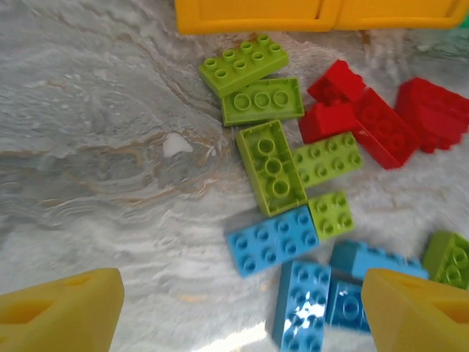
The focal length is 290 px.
**Question:** If the red lego seen at column 339, row 86 were nudged slightly leftward in the image, would it get farther sideways from the lime green brick seen at column 266, row 154? Answer in JSON.
**Answer:** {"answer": "no"}

**Question:** Suppose the picture is mirrored left-to-right. Is the red lego seen at column 339, row 86 then to the left or right of the lime green brick seen at column 266, row 154? Answer in JSON.
**Answer:** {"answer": "left"}

